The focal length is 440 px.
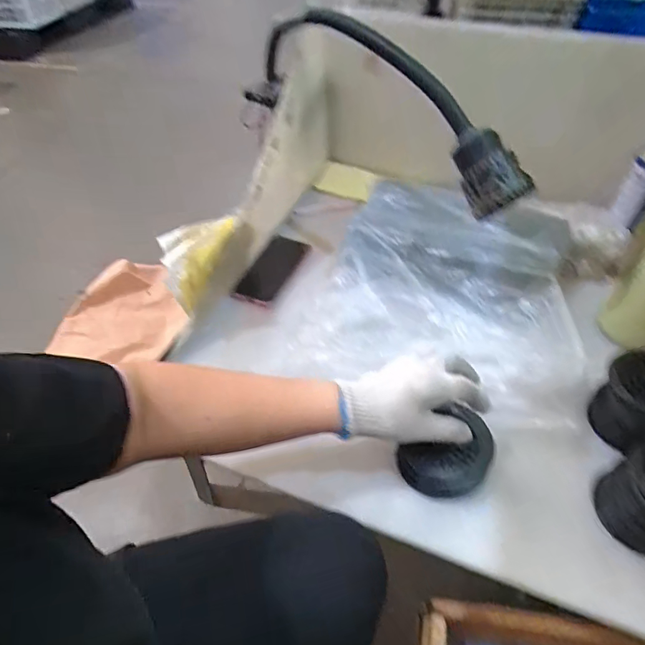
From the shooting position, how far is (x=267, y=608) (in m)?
0.41

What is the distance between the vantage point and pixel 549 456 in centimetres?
51.6

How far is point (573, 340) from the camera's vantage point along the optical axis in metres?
0.51

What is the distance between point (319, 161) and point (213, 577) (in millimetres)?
723

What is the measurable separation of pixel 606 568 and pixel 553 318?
27.8 centimetres

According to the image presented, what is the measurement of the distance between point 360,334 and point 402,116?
56.1 centimetres

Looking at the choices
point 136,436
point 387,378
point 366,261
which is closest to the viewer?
point 136,436

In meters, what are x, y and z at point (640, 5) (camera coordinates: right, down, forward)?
(1.158, -1.153, 1.585)

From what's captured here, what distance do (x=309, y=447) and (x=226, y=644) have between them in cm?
20.4

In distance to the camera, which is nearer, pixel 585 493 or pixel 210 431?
pixel 210 431

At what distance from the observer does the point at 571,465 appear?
508mm

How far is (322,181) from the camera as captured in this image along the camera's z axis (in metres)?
0.97

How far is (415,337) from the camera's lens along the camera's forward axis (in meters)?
0.58

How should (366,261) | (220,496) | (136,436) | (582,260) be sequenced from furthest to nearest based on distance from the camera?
(220,496)
(582,260)
(366,261)
(136,436)

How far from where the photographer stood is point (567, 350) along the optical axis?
506mm

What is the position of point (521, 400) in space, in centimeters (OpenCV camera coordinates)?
(23.0, 9.1, 50.5)

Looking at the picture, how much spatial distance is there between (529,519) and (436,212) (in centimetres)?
43.5

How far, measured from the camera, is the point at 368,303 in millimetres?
580

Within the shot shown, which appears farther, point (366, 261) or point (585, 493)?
point (366, 261)

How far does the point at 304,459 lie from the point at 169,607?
7.70 inches

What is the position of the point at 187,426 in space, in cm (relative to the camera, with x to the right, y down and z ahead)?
(-11.7, 9.0, 37.7)
